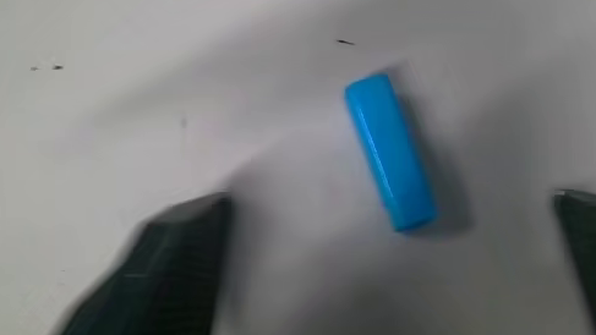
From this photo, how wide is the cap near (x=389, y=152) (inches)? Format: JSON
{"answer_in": 0.4}
